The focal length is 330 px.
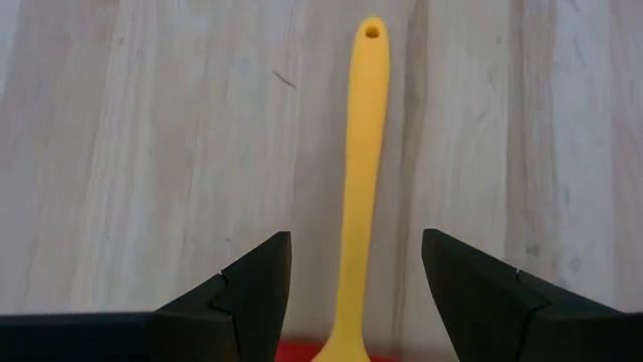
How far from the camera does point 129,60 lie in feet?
0.49

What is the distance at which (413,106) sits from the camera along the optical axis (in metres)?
0.14

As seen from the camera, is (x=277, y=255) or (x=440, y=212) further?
(x=440, y=212)

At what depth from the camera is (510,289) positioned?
65 millimetres

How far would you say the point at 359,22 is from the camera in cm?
15.0

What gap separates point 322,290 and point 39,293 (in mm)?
122

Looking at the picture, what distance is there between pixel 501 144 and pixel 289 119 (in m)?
0.09

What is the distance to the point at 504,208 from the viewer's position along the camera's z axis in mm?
139

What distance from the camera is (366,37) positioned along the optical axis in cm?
14.4

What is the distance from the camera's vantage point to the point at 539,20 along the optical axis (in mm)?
149

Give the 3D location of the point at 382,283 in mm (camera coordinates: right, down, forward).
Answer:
(24, 41, 137)

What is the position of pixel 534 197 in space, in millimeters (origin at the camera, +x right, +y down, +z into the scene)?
(91, 6, 140)

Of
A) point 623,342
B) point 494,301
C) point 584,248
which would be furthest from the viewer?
point 584,248

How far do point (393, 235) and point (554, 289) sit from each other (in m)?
0.08

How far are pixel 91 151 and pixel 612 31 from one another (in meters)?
0.24

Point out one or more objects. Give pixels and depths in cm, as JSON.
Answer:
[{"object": "yellow spatula", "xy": [362, 151], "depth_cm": 13.6}]

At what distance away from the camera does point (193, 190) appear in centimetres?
14.3

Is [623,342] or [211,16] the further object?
[211,16]
